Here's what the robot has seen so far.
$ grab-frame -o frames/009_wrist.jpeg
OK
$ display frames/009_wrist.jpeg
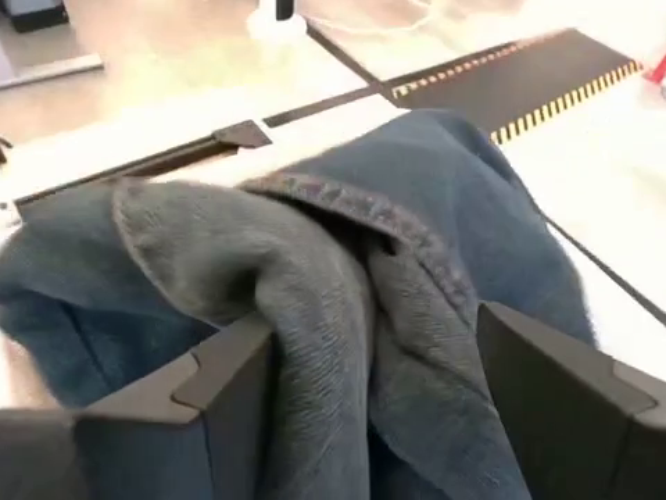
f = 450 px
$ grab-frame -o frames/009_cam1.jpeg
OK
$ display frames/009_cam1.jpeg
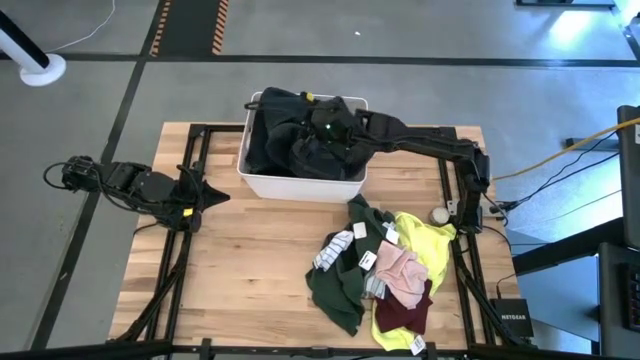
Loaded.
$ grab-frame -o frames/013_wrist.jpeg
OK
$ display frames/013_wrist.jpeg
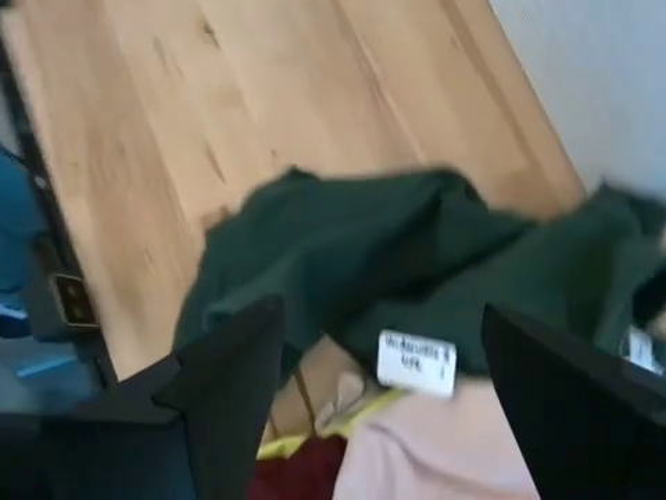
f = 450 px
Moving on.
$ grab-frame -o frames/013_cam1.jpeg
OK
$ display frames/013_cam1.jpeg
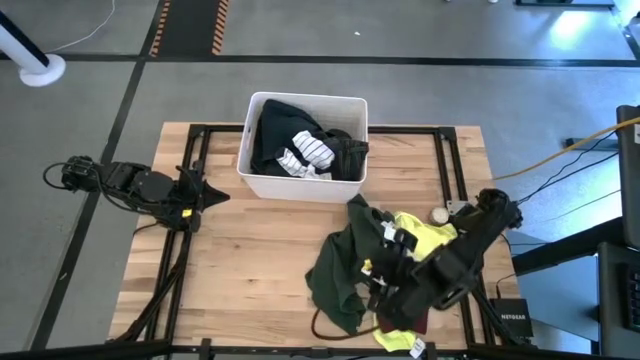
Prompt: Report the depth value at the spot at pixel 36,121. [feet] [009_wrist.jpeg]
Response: 5.1 ft

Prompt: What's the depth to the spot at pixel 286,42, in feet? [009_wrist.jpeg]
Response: 6.6 ft

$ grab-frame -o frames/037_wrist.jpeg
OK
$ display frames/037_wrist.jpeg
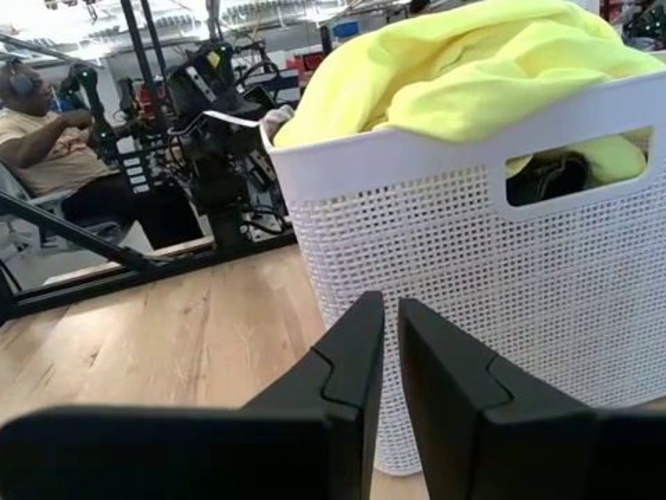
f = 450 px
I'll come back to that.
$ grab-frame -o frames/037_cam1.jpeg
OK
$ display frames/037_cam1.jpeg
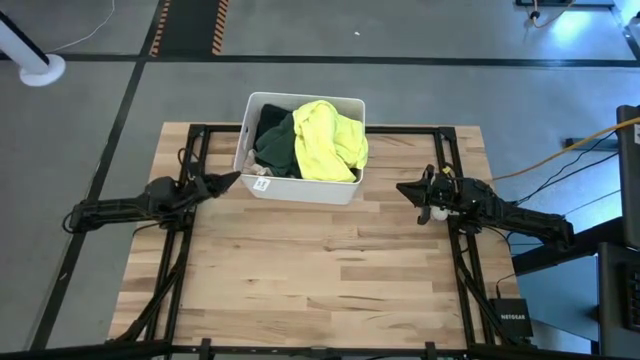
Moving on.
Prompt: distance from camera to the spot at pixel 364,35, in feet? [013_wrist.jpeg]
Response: 1.4 ft

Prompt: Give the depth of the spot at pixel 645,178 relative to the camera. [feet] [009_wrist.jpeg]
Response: 5.3 ft

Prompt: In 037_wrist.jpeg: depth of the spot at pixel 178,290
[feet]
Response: 2.2 ft

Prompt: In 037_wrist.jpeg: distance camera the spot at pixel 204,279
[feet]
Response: 2.2 ft

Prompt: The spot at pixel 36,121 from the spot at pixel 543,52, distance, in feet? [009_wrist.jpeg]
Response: 7.1 ft

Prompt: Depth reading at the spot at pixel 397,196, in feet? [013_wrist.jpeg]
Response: 1.2 ft

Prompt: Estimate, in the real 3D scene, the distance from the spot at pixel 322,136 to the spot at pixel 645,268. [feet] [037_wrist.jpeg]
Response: 0.6 ft

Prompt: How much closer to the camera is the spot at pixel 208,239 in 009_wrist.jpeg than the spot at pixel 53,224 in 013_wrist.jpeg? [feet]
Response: 0.9 ft

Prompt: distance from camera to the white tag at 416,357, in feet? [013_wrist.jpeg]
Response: 0.9 ft

